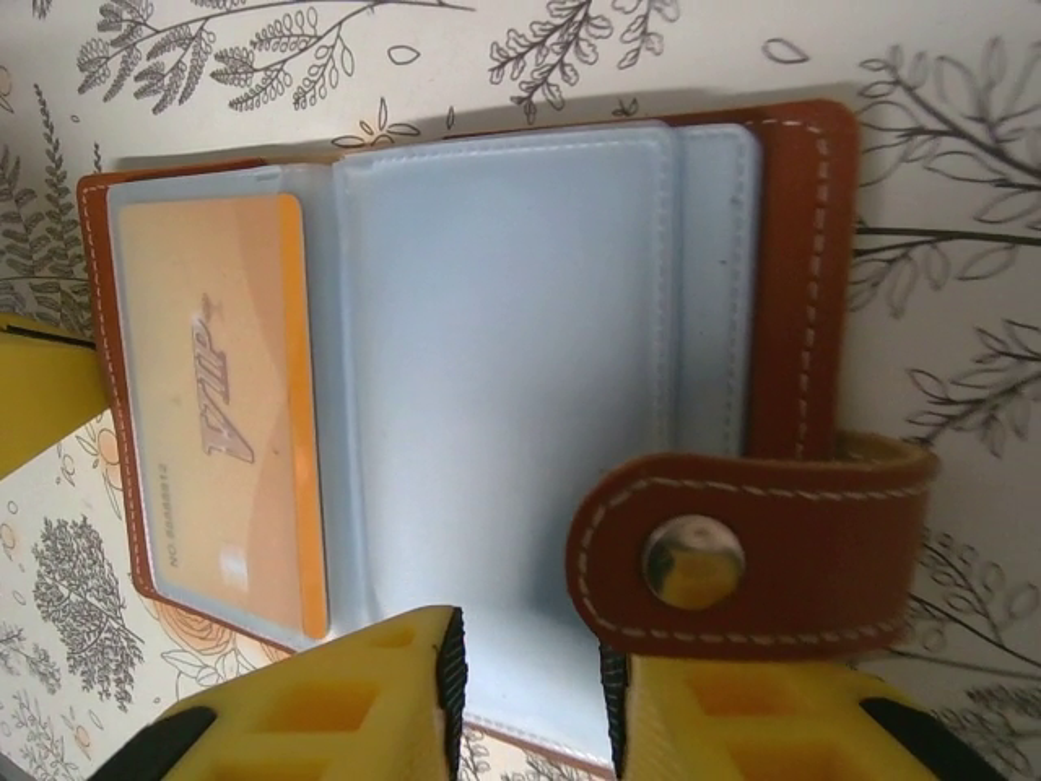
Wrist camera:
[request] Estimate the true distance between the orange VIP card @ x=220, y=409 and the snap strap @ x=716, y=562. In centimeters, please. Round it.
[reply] 11cm
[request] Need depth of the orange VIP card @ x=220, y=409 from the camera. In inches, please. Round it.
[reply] 5in
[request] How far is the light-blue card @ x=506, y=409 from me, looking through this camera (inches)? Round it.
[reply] 4in
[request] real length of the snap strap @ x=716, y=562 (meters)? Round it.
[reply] 0.04m
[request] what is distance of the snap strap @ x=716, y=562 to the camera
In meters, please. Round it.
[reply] 0.06m
